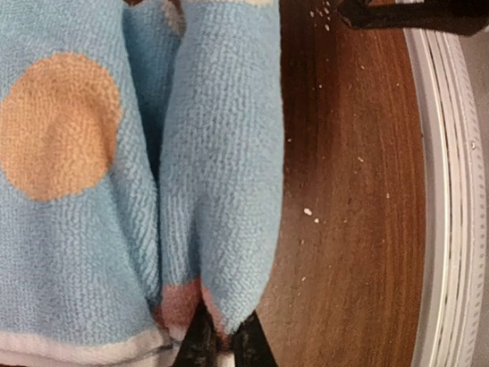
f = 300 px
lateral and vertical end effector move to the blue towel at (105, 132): 3.4 centimetres left, 6.1 centimetres up.
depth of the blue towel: 8.0 centimetres.
